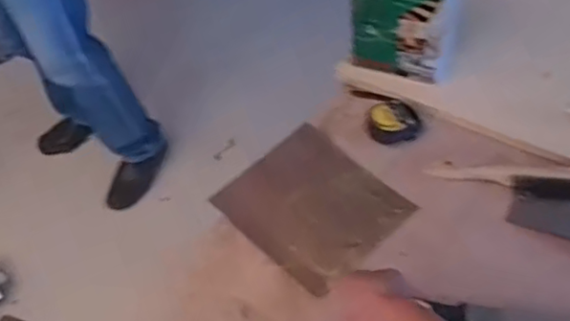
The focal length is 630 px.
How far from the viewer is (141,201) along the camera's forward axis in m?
1.828

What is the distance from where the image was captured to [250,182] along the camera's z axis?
89.0 centimetres

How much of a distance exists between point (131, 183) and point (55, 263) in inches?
12.12

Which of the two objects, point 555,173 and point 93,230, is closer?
point 555,173

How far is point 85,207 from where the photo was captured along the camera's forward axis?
1.938m

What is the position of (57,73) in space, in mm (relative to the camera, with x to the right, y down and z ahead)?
(-595, -228, 1634)

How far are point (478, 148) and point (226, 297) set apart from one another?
421 millimetres

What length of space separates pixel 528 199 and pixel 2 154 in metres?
1.872

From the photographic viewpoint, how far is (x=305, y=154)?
896 mm

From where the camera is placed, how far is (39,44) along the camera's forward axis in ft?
5.187

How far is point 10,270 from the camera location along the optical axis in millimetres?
1780

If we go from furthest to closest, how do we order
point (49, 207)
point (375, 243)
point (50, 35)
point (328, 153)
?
1. point (49, 207)
2. point (50, 35)
3. point (328, 153)
4. point (375, 243)

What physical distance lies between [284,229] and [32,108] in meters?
1.689

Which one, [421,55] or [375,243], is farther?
[421,55]

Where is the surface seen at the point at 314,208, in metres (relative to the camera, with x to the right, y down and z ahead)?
(0.040, 0.064, 0.860)

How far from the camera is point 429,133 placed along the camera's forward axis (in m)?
0.955

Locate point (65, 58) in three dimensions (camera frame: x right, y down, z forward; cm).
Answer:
(-56.1, -26.0, 159.3)

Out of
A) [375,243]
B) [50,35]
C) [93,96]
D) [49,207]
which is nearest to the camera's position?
[375,243]

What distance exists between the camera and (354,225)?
83.7cm

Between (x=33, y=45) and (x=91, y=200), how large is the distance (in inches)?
21.84

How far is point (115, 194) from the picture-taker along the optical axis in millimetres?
1863

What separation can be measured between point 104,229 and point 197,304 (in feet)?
3.400

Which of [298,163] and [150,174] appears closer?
[298,163]
